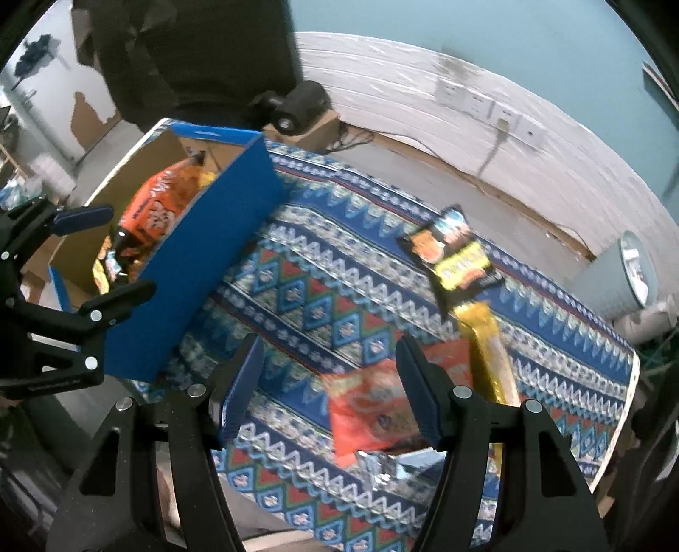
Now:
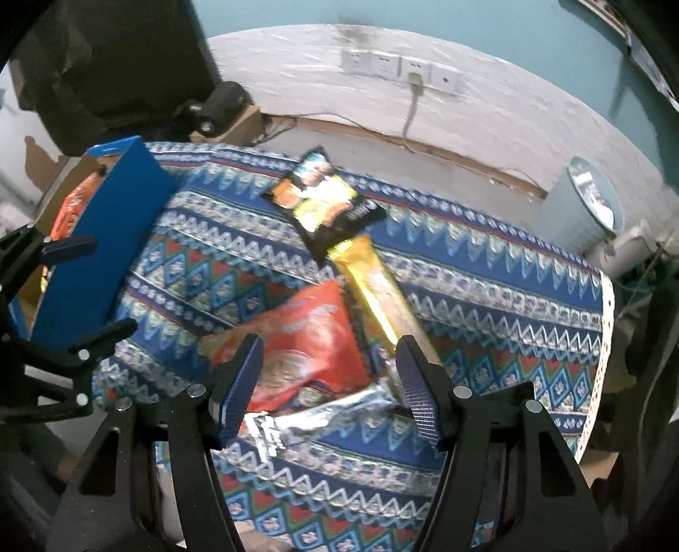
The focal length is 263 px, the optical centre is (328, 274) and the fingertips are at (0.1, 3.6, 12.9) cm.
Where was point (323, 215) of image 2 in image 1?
[460, 277]
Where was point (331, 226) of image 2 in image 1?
[466, 289]
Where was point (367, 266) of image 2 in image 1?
[487, 330]
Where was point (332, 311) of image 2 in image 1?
[464, 370]
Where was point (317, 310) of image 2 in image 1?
[453, 368]
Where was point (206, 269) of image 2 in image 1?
[328, 303]
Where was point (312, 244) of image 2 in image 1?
[444, 301]
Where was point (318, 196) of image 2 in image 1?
[458, 258]
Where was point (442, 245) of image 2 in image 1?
[536, 317]
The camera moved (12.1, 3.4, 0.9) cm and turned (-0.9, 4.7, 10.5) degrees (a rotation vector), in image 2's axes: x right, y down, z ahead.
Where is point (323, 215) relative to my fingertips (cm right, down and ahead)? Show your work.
Same point in image 1: (460, 277)
Lens distortion: too large to triangulate
Estimated depth: about 25.2 cm
Right of the camera = (x - centre x) * depth / focal length = (323 - 328) * 25.2 / 263 = -0.5 cm
Down from the camera = (y - centre y) * depth / focal length = (215 - 274) * 25.2 / 263 = -5.7 cm
Offset = (right, down, depth) - fingertips = (-0.5, -5.7, 25.2) - (0.1, 3.6, 12.9) = (-0.6, -9.3, 12.3) cm
Between the fingers? no
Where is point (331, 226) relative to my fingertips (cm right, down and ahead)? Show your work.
Same point in image 1: (466, 289)
Lens distortion: too large to triangulate
Estimated depth: about 25.3 cm
Right of the camera = (x - centre x) * depth / focal length = (331 - 328) * 25.3 / 263 = 0.3 cm
Down from the camera = (y - centre y) * depth / focal length = (226 - 274) * 25.3 / 263 = -4.6 cm
Offset = (right, down, depth) - fingertips = (0.3, -4.6, 25.3) - (0.1, 3.6, 12.9) = (0.2, -8.2, 12.4) cm
Between the fingers? no
